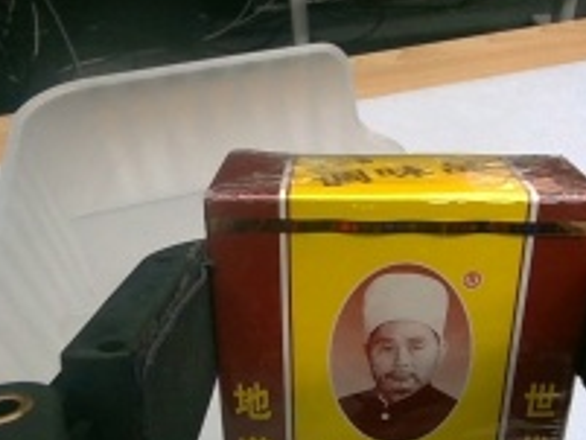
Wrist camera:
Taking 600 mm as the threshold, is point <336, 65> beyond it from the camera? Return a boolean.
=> False
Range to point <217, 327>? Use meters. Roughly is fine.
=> Approx. 0.09 m.
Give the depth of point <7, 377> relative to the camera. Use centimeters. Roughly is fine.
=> Approx. 17 cm.
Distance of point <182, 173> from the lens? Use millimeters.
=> Approx. 272 mm.
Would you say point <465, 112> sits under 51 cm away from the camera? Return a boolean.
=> True
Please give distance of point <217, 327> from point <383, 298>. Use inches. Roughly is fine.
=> Approx. 1 in.
